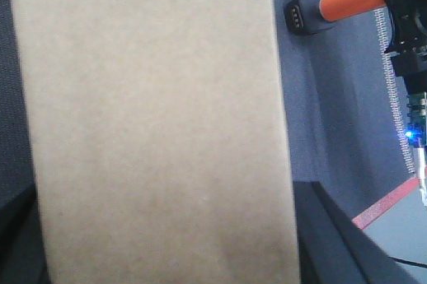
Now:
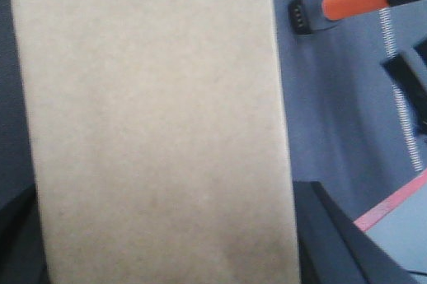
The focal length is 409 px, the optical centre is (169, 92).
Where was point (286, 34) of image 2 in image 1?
[283, 35]
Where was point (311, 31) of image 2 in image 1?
[307, 32]
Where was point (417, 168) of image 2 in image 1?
[410, 170]
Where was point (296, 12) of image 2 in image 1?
[293, 13]
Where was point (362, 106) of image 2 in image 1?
[357, 108]
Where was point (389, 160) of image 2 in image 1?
[383, 162]
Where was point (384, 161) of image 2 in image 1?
[378, 163]
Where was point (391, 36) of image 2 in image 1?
[386, 37]
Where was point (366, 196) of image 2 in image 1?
[360, 197]
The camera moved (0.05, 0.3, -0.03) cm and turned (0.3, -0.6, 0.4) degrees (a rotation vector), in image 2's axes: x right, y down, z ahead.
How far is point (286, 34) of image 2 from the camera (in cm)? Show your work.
Same point in image 1: (283, 35)
Lens distortion: small
With the camera's turn undone = (283, 35) rotated by (-0.3, 0.6, -0.4) degrees = (287, 36)
Parallax in y = 36 − 34 = 2 px, too small to triangulate
Estimated depth ≈ 46.3 cm
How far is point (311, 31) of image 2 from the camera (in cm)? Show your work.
Same point in image 1: (307, 32)
Lens distortion: small
With the camera's turn undone = (307, 32) rotated by (-0.3, 0.6, -0.4) degrees = (311, 33)
Parallax in y = 33 − 31 = 2 px, too small to triangulate
Estimated depth ≈ 47.8 cm
